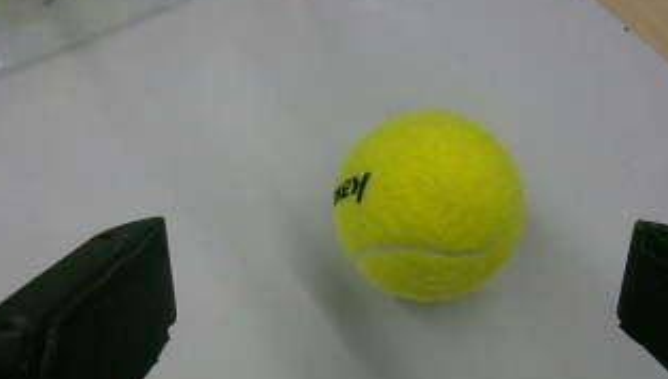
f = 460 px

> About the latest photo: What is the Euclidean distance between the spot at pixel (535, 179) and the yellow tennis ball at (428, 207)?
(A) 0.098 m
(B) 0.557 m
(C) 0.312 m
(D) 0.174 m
(A) 0.098 m
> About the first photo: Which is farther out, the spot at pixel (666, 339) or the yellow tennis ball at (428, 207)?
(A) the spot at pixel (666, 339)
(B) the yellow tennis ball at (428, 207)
(B) the yellow tennis ball at (428, 207)
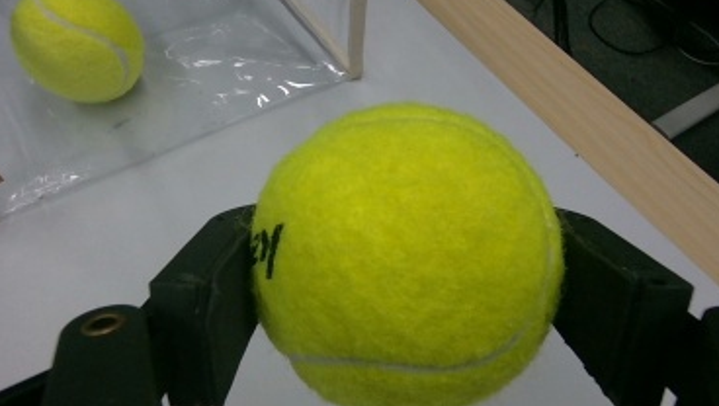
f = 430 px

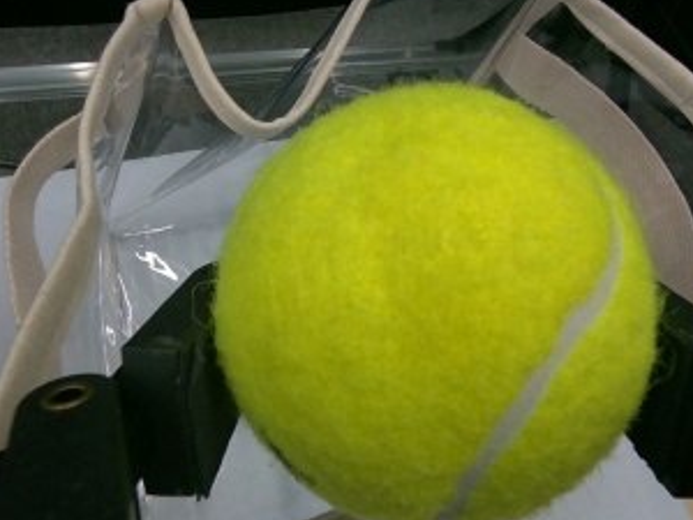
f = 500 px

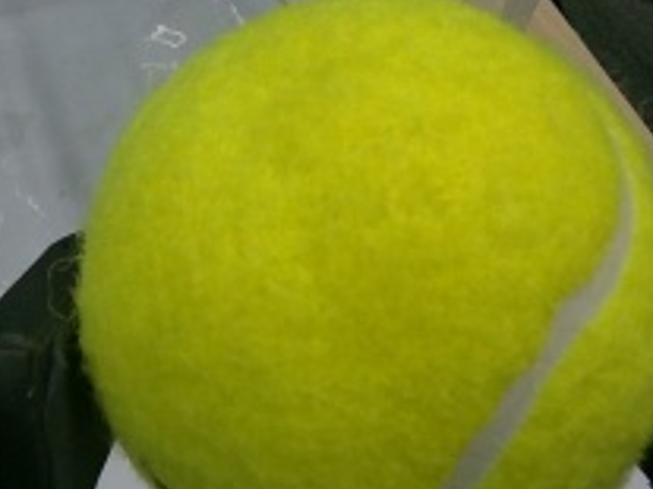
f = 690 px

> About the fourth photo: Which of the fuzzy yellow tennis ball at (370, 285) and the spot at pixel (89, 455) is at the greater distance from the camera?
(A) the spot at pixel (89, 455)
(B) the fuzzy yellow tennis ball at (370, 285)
(A) the spot at pixel (89, 455)
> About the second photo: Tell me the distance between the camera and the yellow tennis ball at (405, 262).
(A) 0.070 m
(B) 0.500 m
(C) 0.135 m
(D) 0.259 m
(A) 0.070 m
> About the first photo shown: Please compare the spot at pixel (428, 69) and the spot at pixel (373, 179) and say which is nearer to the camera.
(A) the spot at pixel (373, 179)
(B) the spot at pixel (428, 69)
(A) the spot at pixel (373, 179)
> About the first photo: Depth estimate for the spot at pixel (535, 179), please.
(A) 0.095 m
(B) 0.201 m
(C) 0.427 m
(B) 0.201 m
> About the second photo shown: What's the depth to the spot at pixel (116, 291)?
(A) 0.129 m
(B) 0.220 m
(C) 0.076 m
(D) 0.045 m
(B) 0.220 m
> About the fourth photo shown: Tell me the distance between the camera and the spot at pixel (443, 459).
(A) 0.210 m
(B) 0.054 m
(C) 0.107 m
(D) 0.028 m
(B) 0.054 m
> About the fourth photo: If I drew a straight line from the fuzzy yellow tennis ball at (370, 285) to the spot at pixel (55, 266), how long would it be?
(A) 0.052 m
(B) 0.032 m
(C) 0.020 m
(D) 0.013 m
(A) 0.052 m
